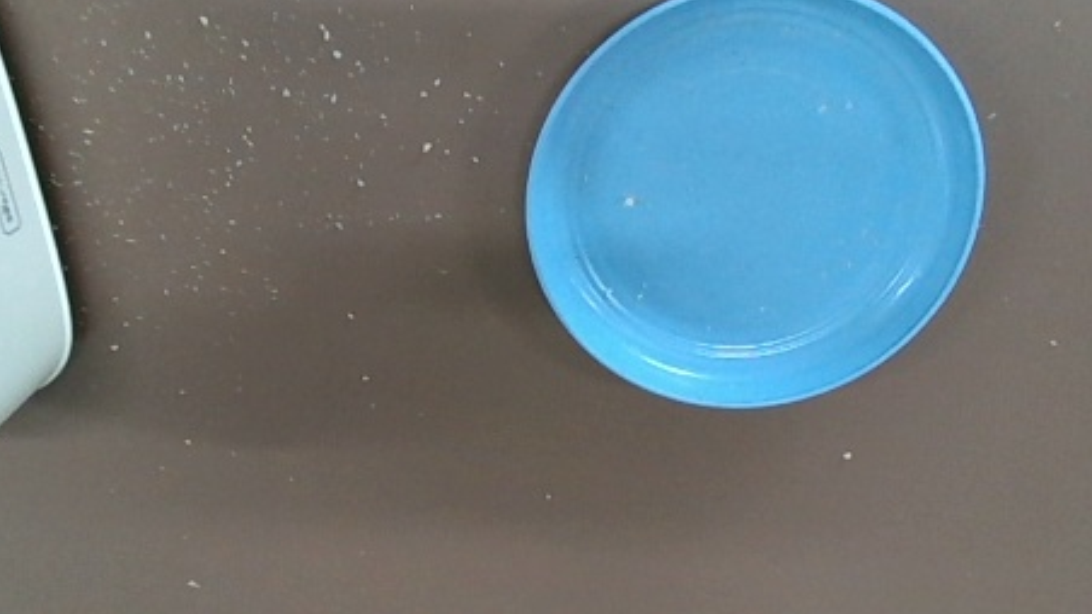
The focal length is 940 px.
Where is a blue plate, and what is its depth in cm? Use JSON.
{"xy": [757, 184], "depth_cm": 42.3}
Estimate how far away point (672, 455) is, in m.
0.50
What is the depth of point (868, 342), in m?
0.44
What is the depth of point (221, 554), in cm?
54.1
